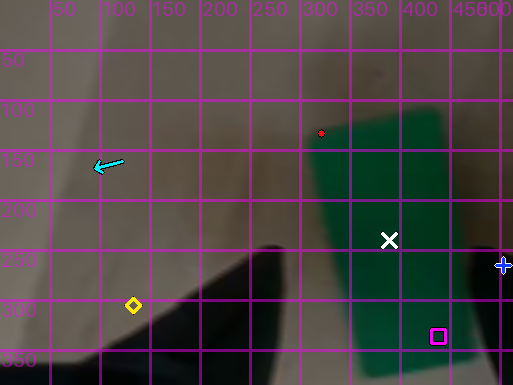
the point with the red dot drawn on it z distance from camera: 11.5 centimetres
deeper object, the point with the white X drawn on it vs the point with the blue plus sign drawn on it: the point with the white X drawn on it
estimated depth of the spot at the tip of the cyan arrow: 13.2 centimetres
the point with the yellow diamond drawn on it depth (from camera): 13.9 centimetres
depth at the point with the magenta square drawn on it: 11.3 centimetres
